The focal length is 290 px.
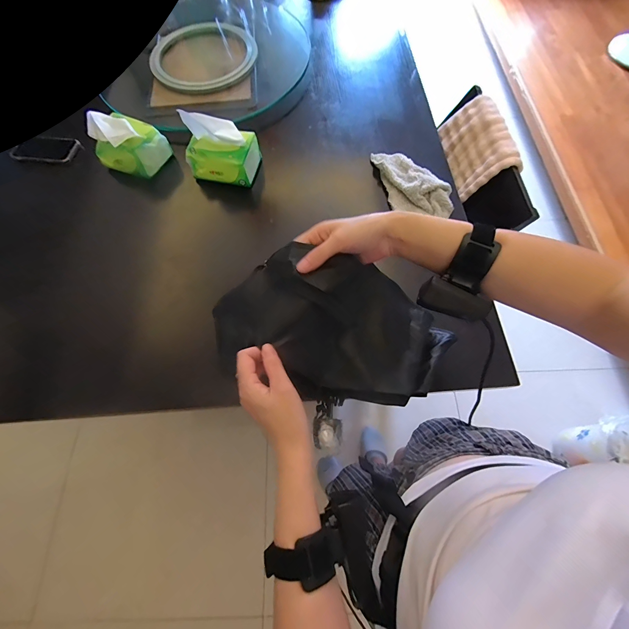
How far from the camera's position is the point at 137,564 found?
4.063 ft

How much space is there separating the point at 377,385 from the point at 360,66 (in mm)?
921

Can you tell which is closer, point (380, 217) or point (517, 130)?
point (380, 217)

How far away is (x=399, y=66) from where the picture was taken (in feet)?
2.746

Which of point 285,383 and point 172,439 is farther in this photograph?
point 172,439

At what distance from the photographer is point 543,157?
188.6cm

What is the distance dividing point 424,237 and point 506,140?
61.2 cm

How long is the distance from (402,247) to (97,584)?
64.08 inches

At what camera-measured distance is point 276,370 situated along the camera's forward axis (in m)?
0.303

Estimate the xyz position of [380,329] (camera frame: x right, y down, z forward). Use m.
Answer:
(0.096, 0.021, 0.426)

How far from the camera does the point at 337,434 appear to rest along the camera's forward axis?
16.28 inches

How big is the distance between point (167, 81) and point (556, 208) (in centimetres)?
202.8

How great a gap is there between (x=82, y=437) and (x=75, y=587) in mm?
576

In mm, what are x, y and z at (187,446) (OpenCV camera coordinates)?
(-715, 747, 1649)

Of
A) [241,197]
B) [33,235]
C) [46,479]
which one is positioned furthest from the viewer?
[46,479]

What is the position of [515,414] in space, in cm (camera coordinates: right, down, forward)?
(98.5, 49.2, 143.5)

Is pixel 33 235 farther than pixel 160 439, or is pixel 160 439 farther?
pixel 160 439

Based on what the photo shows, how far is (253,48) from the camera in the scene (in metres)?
0.861

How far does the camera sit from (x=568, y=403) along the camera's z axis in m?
1.317

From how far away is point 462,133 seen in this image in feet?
2.552

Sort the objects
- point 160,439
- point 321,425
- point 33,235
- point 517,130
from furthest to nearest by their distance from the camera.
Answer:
1. point 517,130
2. point 160,439
3. point 33,235
4. point 321,425

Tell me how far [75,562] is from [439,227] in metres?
1.672

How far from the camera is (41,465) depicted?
1289 millimetres
